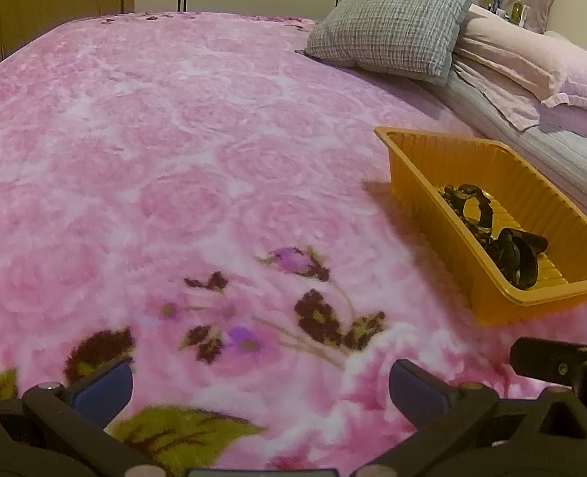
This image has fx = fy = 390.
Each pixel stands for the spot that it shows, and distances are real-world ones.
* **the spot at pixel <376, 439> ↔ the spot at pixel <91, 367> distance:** 16 cm.
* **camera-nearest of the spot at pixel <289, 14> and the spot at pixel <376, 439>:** The spot at pixel <376, 439>.
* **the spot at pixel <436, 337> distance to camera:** 26 cm.
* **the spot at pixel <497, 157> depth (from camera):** 46 cm.
